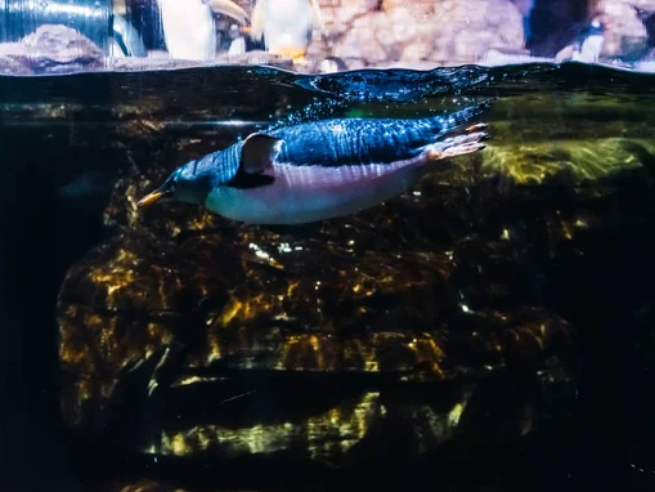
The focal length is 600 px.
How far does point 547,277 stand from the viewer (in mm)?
7896

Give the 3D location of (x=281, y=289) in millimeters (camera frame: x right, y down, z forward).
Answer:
(-529, 494, 6914)

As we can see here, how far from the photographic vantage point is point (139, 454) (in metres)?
7.22

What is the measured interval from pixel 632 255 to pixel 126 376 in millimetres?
6930

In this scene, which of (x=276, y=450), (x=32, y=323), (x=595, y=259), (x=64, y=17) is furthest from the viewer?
(x=32, y=323)

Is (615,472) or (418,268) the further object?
(615,472)

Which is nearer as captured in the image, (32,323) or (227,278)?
(227,278)

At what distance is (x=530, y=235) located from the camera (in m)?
7.83

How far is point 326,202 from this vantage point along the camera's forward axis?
2.77 meters

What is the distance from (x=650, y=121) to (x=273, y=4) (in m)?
8.83

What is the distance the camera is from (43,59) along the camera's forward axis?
258 inches

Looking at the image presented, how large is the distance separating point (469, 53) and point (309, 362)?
11.9ft

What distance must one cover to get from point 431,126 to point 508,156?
5.88 meters

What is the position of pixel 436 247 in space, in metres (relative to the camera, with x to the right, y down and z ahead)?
(1.36, 0.02, 7.47)

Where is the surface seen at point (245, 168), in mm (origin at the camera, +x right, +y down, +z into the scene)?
(-378, -358, 2782)

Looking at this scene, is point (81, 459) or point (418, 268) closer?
point (418, 268)

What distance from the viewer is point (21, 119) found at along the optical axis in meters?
10.2

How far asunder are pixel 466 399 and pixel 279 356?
2.14 metres

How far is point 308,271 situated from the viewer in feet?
23.0

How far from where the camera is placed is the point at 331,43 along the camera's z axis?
570cm

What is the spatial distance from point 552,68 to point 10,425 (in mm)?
9410

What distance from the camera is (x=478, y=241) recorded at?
7557 mm

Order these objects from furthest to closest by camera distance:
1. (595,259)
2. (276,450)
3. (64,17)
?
(595,259) → (276,450) → (64,17)
